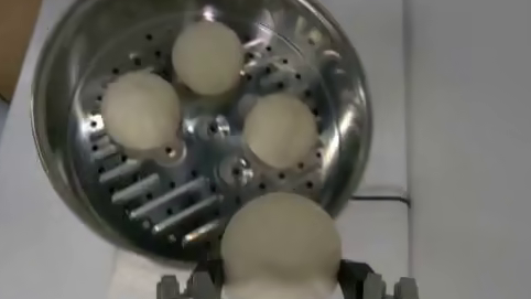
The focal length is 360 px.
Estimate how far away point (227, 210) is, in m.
0.366
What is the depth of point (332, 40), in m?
0.357
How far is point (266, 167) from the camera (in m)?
0.375
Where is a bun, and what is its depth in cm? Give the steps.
Location: (281, 247)
Endpoints: (220, 247), (342, 247)
Apparent span = 342 − 220 = 122 px
Physical span ≈ 7.6 cm
Distance = focal length × physical span / apparent span = 360 × 7.6 / 122 = 22.4 cm
